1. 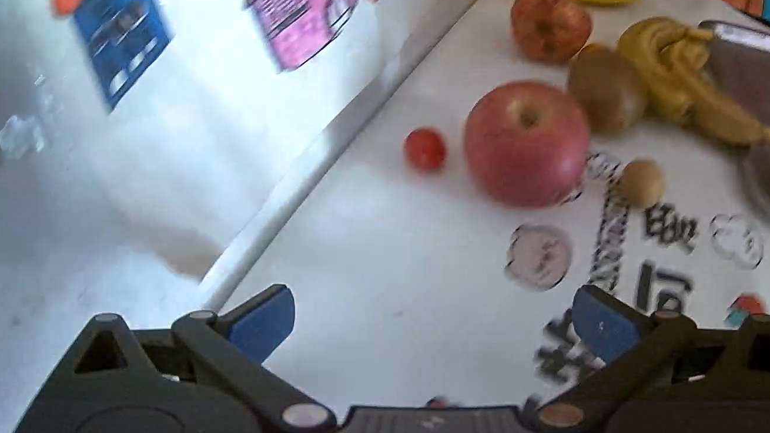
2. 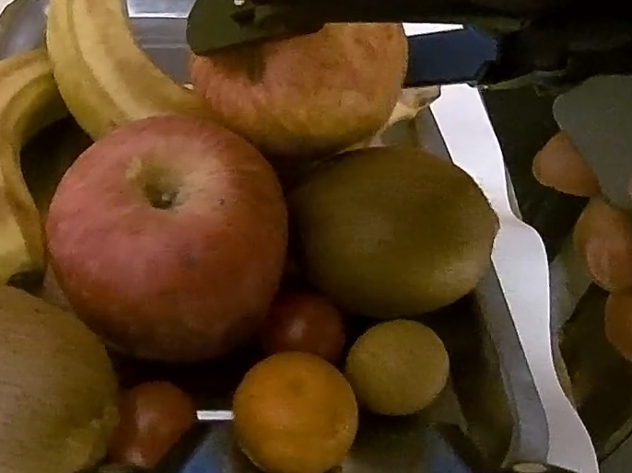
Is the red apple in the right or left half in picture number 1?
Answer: right
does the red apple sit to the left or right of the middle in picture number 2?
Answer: left
